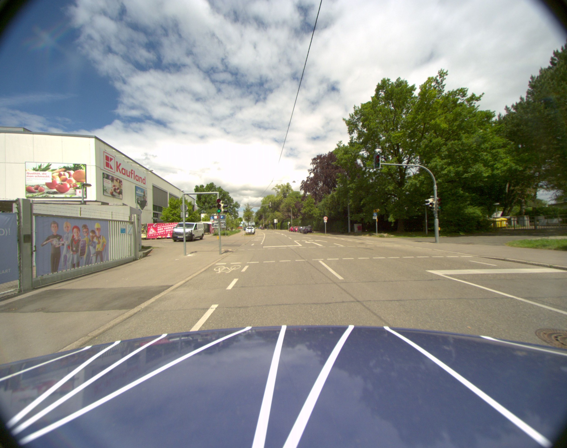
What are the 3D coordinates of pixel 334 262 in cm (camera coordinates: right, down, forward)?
(218, 159, 867)

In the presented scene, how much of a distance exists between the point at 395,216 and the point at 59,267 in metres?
26.7

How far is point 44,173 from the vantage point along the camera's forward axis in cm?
2034

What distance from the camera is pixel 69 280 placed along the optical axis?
251 inches

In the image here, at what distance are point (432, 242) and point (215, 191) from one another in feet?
216

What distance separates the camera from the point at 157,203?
36578 mm

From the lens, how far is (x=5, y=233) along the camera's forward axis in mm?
4726

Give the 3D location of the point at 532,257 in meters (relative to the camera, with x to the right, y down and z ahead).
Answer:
(10.60, 1.33, 8.51)

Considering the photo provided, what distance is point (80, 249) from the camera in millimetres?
6875

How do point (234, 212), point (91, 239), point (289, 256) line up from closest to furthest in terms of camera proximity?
point (91, 239), point (289, 256), point (234, 212)

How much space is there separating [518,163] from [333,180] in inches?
1276

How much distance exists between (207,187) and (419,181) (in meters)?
64.8

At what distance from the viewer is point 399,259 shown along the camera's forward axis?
9.15m

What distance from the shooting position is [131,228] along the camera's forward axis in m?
10.1

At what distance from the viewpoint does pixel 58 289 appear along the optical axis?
586 cm

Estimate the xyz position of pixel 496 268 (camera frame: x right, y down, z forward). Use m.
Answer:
(7.80, 1.55, 7.32)

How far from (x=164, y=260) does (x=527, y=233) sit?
99.2ft

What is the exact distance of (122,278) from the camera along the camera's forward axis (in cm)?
697

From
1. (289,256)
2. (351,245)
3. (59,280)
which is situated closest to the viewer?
(59,280)

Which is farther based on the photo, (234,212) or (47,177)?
(234,212)

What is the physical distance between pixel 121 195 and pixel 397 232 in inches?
1431

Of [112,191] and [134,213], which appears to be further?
[112,191]
